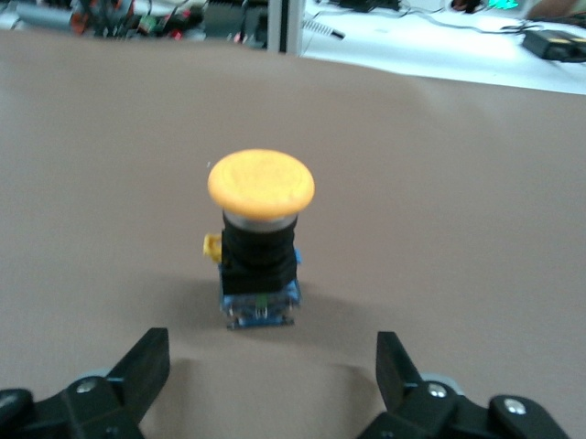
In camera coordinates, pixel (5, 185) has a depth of 23.2 cm.
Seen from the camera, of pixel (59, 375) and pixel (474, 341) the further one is pixel (474, 341).
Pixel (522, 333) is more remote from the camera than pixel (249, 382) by 2.8 cm.
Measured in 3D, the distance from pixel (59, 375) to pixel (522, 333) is 20.8 cm.
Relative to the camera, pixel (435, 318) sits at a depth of 17.5 cm.
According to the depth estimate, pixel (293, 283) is 15.6 cm from the camera.
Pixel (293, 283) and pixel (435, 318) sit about 7.6 cm from each other.
